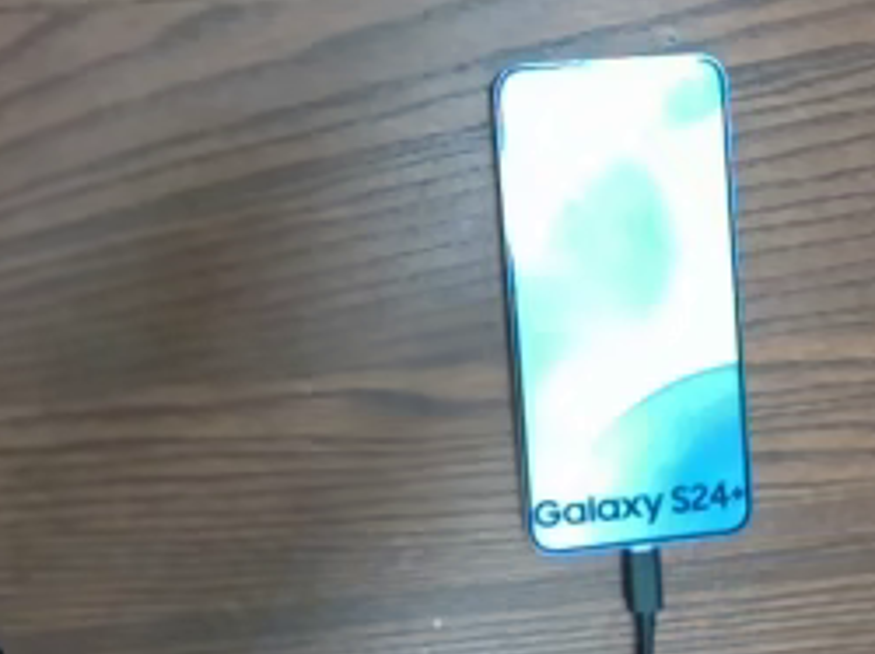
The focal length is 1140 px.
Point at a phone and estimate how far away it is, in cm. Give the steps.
Pixel: (617, 204)
Opposite edges: (607, 62), (641, 543)
Apparent size = √((641 - 607)² + (543 - 62)²) = 482 px
Physical size ≈ 15.7 cm
Distance = focal length · physical size / apparent size = 1140 · 15.7 / 482 = 37.1 cm
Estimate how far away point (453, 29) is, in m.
0.37
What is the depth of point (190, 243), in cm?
35.7
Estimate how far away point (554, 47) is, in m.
0.37
